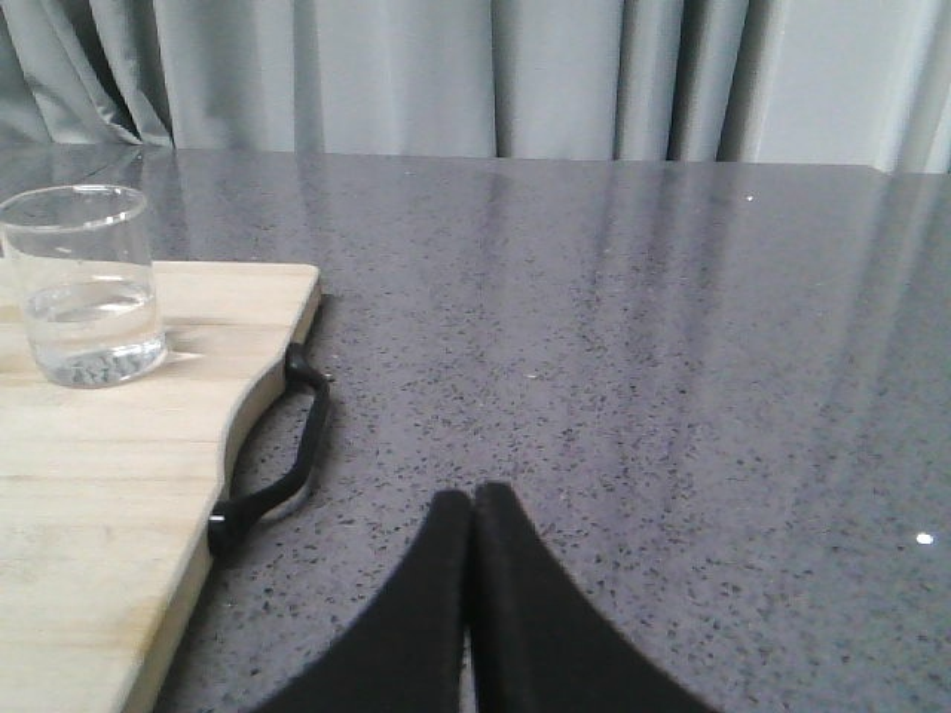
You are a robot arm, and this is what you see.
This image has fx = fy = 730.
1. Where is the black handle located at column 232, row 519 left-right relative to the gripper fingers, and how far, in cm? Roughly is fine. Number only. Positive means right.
-7
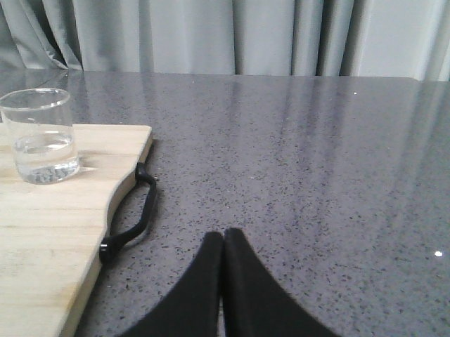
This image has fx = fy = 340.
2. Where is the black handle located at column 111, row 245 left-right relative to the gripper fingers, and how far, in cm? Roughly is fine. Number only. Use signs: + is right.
-7
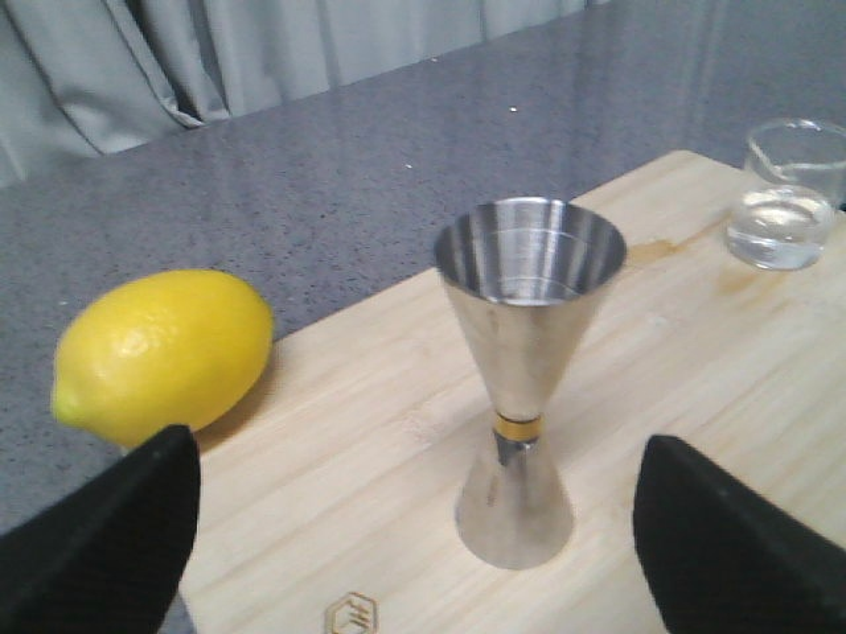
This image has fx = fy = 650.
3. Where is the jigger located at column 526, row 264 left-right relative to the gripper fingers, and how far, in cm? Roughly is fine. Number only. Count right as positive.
3
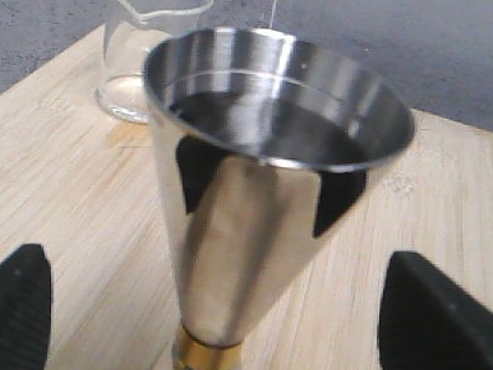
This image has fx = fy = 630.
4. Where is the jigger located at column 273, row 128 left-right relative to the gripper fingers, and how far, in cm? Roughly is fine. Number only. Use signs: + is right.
1
